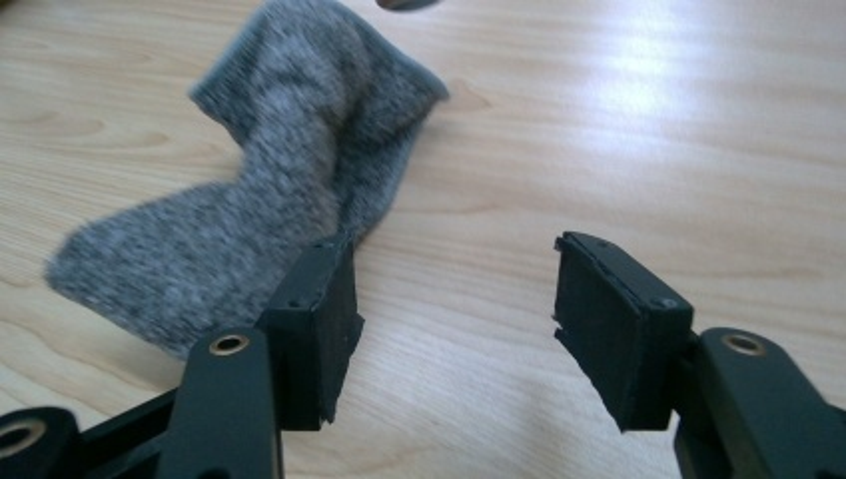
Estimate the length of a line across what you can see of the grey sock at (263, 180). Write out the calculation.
True size ≈ 13.8 cm
Edges: (135, 334), (382, 38)
Apparent size = √((382 - 135)² + (334 - 38)²) = 386 px
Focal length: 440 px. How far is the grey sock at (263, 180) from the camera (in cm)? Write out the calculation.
Depth = focal length · true size / apparent size = 440 · 13.8 / 386 = 15.7 cm
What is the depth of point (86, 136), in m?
0.245
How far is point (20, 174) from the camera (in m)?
0.234
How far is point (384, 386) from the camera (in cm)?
14.6
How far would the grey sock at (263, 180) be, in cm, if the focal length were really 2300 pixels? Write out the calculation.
Depth = focal length · true size / apparent size = 2300 · 13.8 / 386 = 82.2 cm
